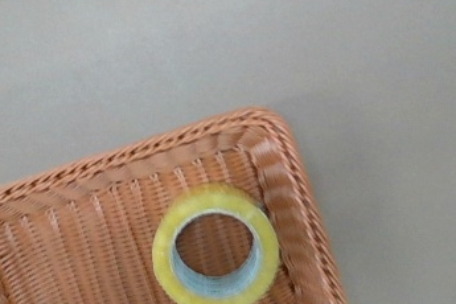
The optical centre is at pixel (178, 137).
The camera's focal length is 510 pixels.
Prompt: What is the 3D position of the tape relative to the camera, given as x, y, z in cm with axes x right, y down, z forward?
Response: (2.1, 13.8, 45.3)

